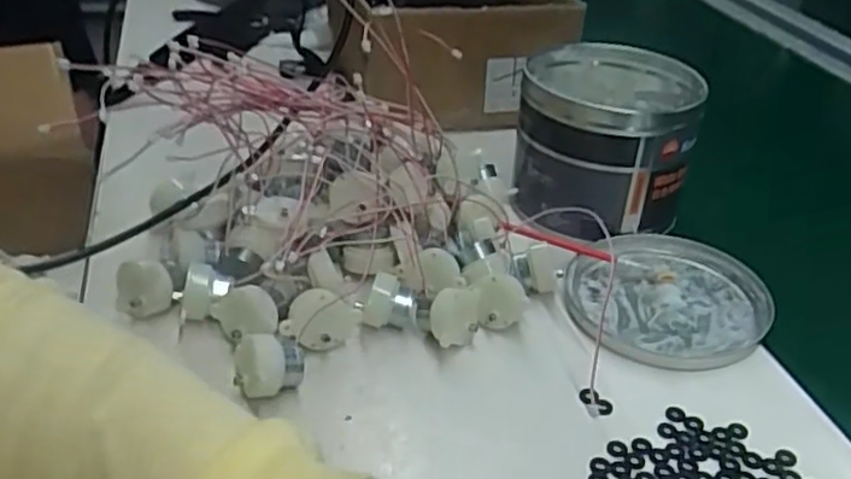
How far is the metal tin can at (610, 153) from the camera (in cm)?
54.8
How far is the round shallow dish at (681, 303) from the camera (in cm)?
48.4
